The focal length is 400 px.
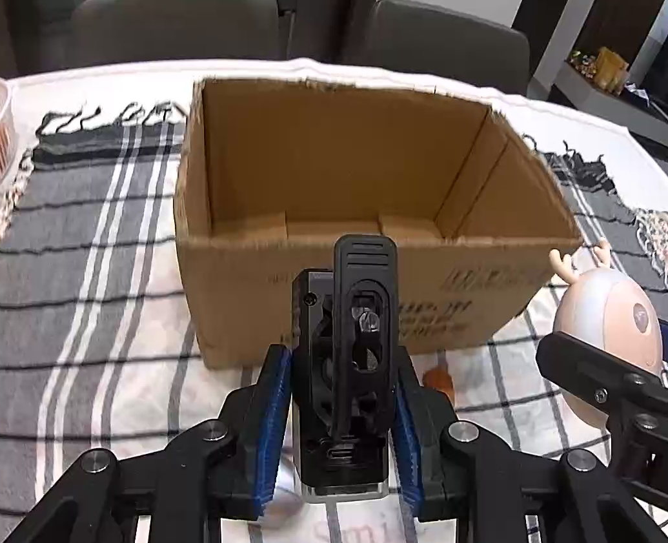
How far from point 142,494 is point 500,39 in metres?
0.87

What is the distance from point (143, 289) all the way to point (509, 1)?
1.65 m

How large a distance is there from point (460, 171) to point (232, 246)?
25.3 cm

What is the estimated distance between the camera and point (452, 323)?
264 mm

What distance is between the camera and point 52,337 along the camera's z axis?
0.859ft

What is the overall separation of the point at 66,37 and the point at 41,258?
149.7 cm

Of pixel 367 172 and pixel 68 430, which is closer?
pixel 68 430

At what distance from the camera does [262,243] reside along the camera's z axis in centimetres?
16.4

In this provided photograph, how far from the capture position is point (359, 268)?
95 mm

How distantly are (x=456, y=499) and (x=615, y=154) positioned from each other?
849 mm

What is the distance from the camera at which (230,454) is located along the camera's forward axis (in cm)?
7.5

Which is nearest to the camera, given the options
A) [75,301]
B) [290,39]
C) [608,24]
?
[75,301]

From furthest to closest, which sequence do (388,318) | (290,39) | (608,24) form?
(608,24), (290,39), (388,318)

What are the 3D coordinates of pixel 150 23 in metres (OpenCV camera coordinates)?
(-0.300, -0.400, 0.503)

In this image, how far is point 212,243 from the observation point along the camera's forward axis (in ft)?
0.53

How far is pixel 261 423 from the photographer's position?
3.28 inches

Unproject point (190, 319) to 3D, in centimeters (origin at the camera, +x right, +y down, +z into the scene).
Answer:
(-11.4, 3.9, 29.8)

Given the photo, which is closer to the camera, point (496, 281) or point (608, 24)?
point (496, 281)

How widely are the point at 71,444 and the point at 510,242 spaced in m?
0.32

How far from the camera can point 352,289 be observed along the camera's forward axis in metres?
0.09

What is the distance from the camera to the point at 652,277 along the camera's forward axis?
435mm

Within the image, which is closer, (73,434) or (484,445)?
(484,445)

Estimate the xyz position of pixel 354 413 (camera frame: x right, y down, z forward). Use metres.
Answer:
(0.005, 0.035, 0.093)
